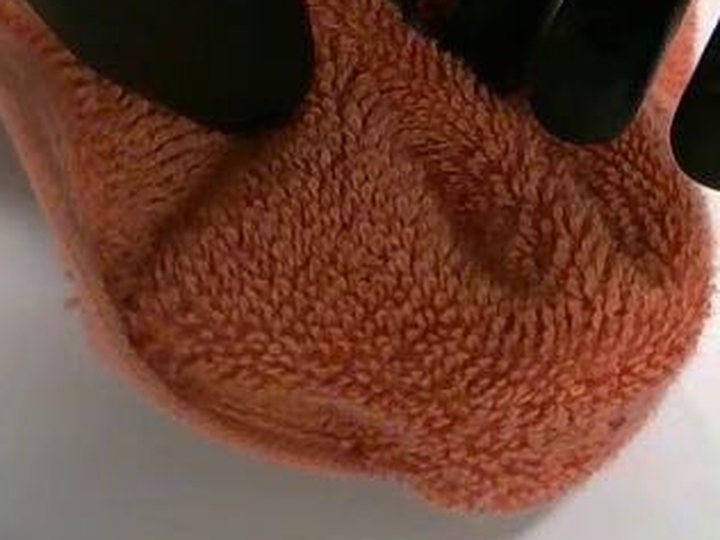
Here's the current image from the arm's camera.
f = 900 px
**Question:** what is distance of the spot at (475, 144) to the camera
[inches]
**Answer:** That's 5.3 inches.

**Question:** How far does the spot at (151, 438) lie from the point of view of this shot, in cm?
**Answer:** Roughly 13.0 centimetres from the viewpoint.

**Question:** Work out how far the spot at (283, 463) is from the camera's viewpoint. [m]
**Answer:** The spot at (283, 463) sits about 0.136 metres away.

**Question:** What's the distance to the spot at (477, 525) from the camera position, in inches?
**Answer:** The depth is 5.7 inches.

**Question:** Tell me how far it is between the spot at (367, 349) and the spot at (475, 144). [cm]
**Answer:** I get 3.4 centimetres.

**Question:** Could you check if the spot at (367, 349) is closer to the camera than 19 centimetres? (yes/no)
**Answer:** Yes

